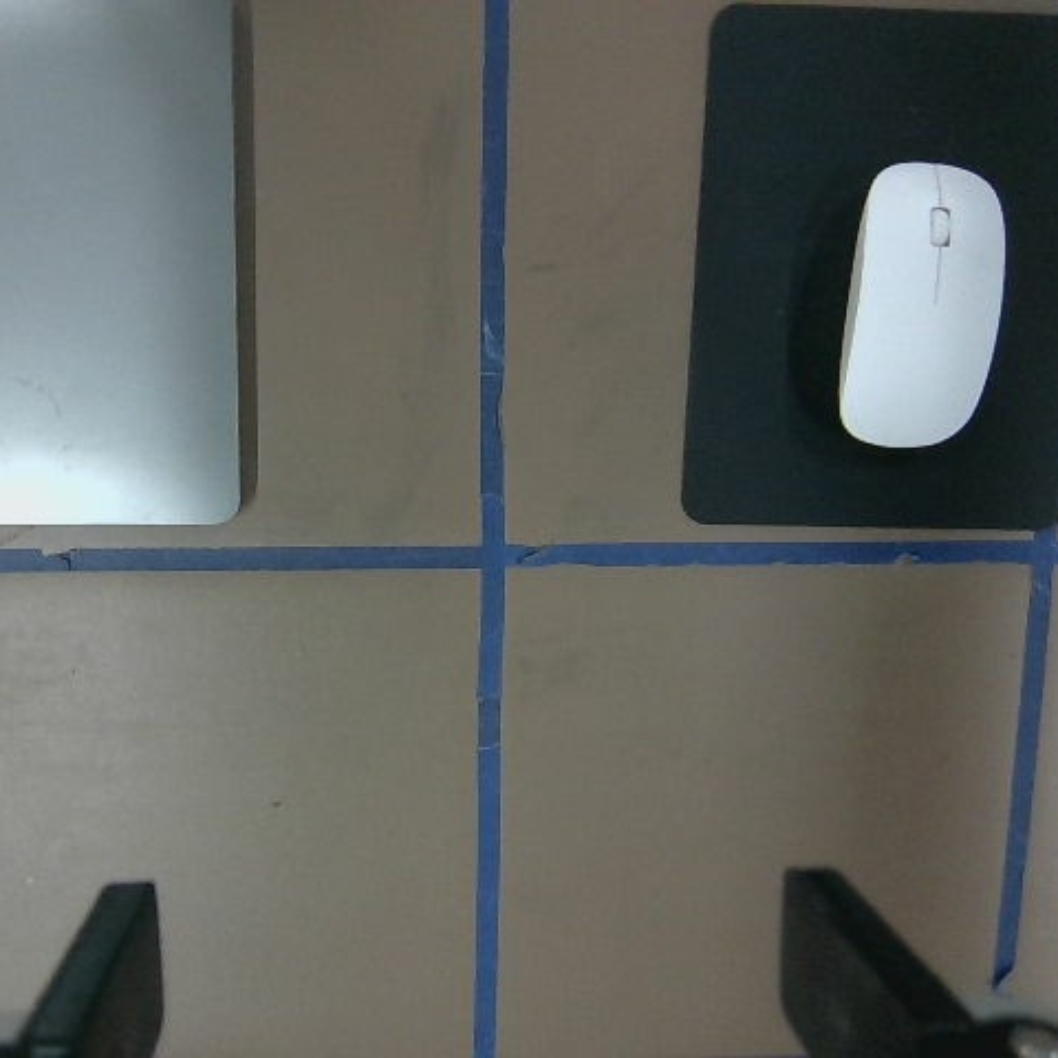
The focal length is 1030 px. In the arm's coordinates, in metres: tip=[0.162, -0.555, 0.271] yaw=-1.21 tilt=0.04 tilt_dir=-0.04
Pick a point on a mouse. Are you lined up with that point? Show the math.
Mouse: at (929, 252)
Spot straight below the gripper: (408, 618)
Error right in the image ≈ 0.203 m
Error up in the image ≈ 0.141 m
Image right, in the arm's axes = (cos(yaw), sin(yaw)) = (cos(-1.21), sin(-1.21)) = (0.353, -0.936)
Image up, in the arm's axes = (-sin(yaw), cos(yaw)) = (0.936, 0.353)
Move = error right · image right + error up · image up = 0.203 · (0.353, -0.936) + 0.141 · (0.936, 0.353) = (0.204, -0.140) m
New position = tip + move = (0.162, -0.555) + (0.204, -0.140) = (0.366, -0.695) m
Distance to move = √(0.204² + (-0.140)²) = 0.247 m
Lined up (within 0.02 m)? 0.247 ≥ 0.02, so no
